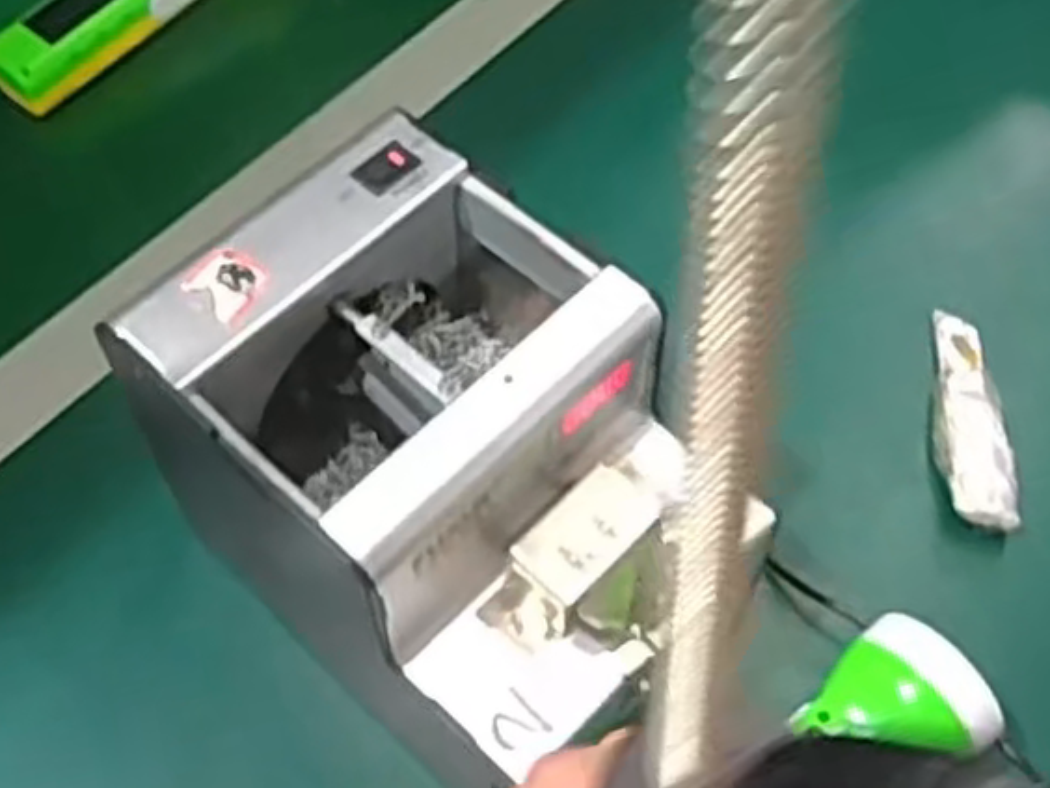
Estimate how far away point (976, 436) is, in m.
0.522
